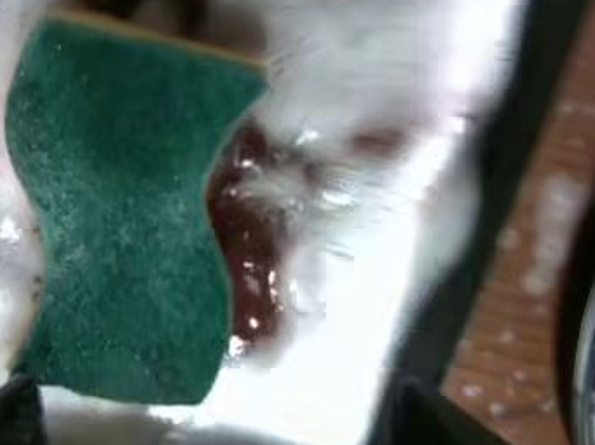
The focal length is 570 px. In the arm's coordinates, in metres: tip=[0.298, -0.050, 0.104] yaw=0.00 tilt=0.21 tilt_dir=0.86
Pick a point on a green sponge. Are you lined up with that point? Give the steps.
Green sponge: at (121, 217)
Going straight down, the gripper lands at: (178, 240)
Gap right in the image ≈ -0.017 m
Gap up in the image ≈ 0.008 m
Image right, in the arm's axes = (cos(yaw), sin(yaw)) = (cos(0.00), sin(0.00)) = (1.000, 0.000)
Image up, in the arm's axes = (-sin(yaw), cos(yaw)) = (0.000, 1.000)
Move = gap right · image right + gap up · image up = -0.017 · (1.000, 0.000) + 0.008 · (0.000, 1.000) = (-0.017, 0.008) m
New position = tip + move = (0.298, -0.050) + (-0.017, 0.008) = (0.281, -0.042) m
Distance to move = √((-0.017)² + 0.008²) = 0.019 m
Lined up (within 0.02 m)? 0.019 < 0.02, so yes
